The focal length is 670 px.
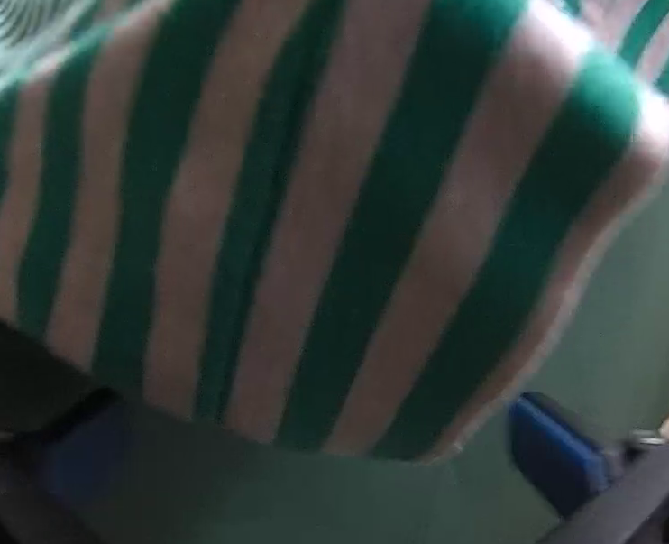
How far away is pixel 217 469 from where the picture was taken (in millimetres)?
165

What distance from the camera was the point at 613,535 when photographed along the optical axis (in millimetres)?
75

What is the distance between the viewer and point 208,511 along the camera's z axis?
0.166 metres

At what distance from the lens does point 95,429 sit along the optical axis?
12.0 cm

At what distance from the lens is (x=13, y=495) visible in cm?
7.9

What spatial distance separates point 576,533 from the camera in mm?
75

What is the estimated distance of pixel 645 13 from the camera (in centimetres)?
18.8

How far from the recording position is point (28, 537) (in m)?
0.070
